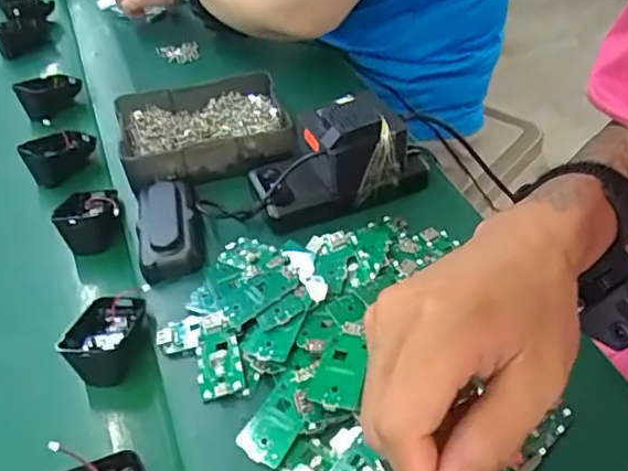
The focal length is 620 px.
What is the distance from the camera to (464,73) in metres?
0.78

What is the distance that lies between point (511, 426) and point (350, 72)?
64.6cm

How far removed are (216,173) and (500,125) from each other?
570 mm

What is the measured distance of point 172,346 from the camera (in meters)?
0.46

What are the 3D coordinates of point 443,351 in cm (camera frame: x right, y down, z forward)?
(4.4, 4.0, 20.9)

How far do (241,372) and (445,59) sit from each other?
0.51m

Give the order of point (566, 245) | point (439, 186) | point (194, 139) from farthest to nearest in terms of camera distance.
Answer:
point (194, 139)
point (439, 186)
point (566, 245)

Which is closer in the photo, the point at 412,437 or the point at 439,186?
the point at 412,437

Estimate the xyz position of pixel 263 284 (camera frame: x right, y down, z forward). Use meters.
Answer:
(-0.038, 0.037, 0.464)

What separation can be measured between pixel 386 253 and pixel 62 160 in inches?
13.69

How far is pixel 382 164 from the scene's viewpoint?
1.737 feet

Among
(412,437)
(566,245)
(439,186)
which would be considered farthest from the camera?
(439,186)

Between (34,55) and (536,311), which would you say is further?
(34,55)

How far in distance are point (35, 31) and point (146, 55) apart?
14.5cm

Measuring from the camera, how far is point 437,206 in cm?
58.2

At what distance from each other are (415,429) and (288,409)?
0.680ft

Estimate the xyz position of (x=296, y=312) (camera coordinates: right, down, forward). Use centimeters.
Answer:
(-1.2, 5.5, 44.0)

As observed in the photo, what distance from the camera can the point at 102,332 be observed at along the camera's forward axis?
1.534 ft

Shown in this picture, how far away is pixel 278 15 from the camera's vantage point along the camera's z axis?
0.66 m

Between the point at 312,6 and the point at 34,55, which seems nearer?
the point at 312,6

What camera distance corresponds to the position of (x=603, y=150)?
1.196 ft

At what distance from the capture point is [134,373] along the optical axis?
0.46 meters

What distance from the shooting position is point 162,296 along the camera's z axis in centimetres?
50.6
